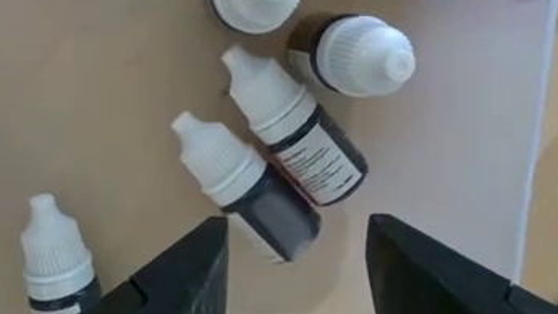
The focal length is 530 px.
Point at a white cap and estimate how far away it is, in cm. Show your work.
Pixel: (364, 52)
Opposite edges: (317, 56), (414, 56)
Apparent span = 414 - 317 = 97 px
Actual span ≈ 2.3 cm
Distance from the camera = focal length · actual span / apparent span = 530 · 2.3 / 97 = 12.6 cm
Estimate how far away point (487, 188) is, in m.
0.169
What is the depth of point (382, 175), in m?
0.164
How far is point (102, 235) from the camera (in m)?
0.156
